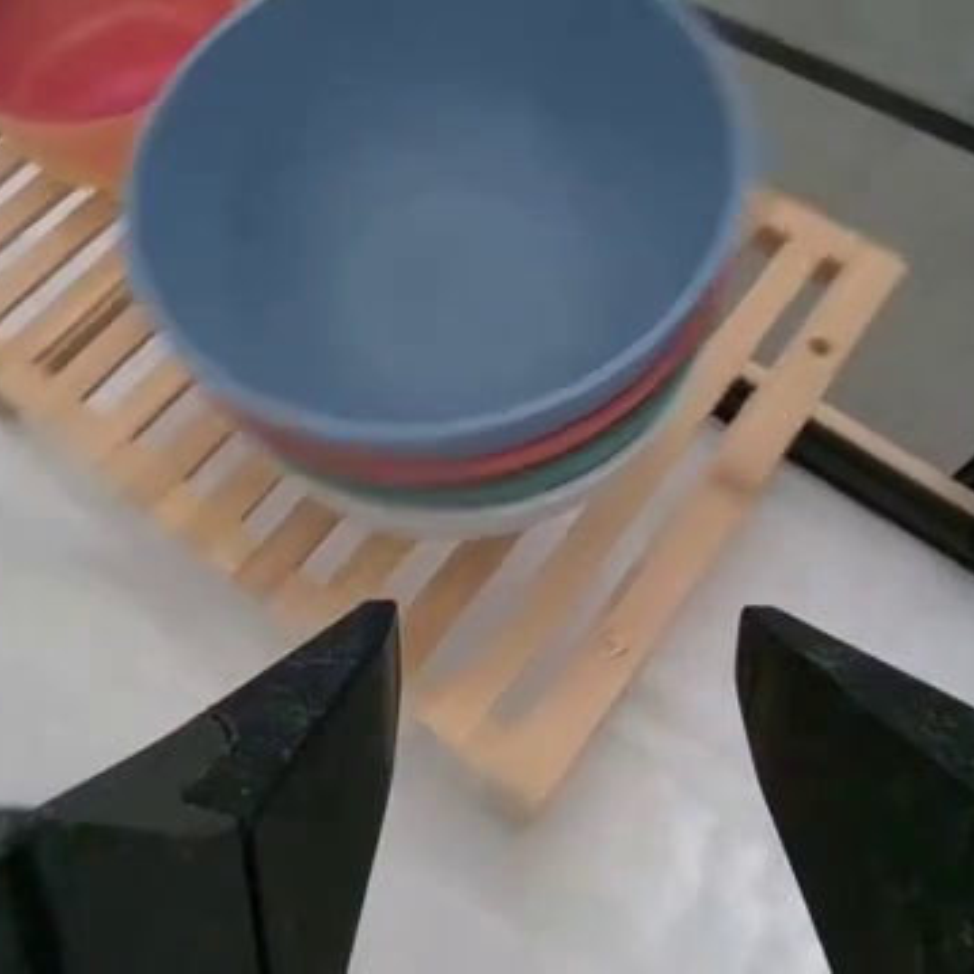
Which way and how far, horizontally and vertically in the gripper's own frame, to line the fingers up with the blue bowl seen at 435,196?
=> 0.028m to the left, then 0.045m up
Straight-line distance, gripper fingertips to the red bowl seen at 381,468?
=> 0.100m
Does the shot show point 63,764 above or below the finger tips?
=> below
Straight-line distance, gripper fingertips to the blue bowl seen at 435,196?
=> 0.194m
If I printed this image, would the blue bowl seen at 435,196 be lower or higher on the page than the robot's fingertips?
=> higher
